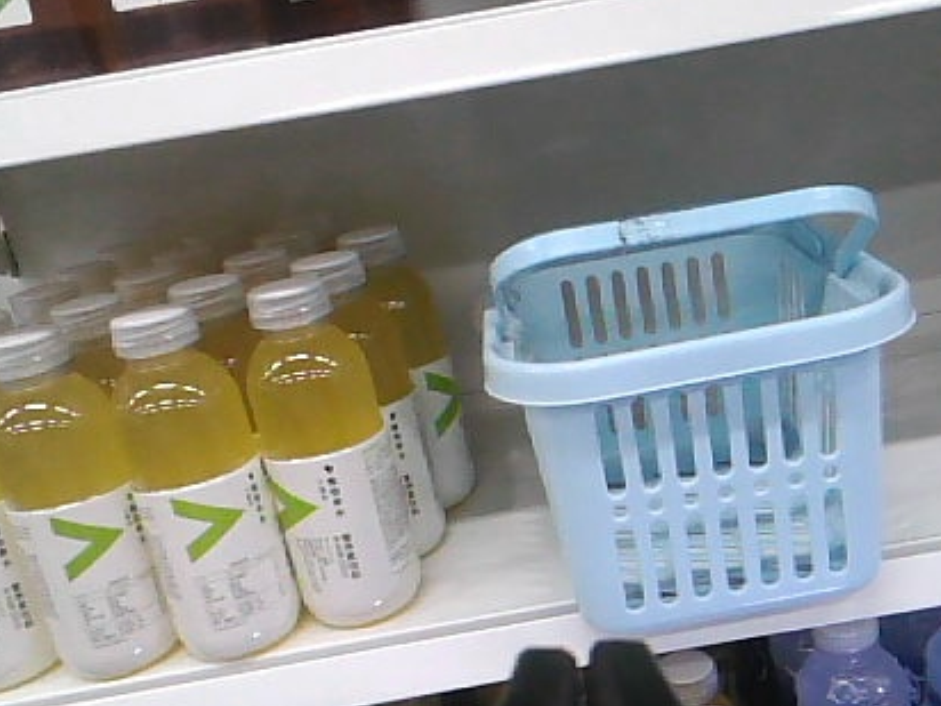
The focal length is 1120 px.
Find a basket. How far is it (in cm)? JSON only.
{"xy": [686, 355], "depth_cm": 47.5}
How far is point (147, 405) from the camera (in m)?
0.55
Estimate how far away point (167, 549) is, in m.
0.57
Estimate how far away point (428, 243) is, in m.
0.87
